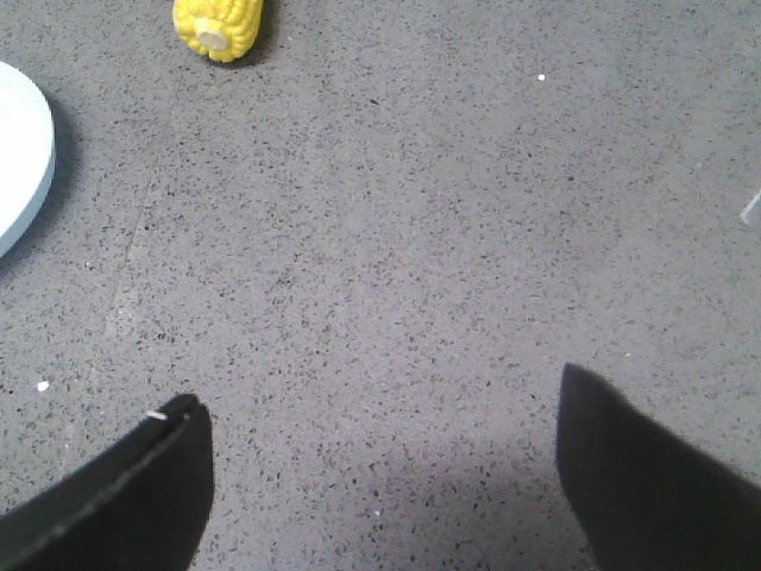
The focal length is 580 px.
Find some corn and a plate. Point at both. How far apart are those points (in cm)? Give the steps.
Corn: pixel (220, 29), depth ≈ 35.2 cm
Plate: pixel (27, 143), depth ≈ 33.9 cm
Gap across the image ≈ 12.8 cm
Depth gap = 35.2 - 33.9 = 1.3 cm
Distance = √(gap across the image² + depth gap²) = √(12.8² + 1.3²) = 12.9 cm
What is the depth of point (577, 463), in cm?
10.8
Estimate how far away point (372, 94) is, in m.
0.368
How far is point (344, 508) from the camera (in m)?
0.245
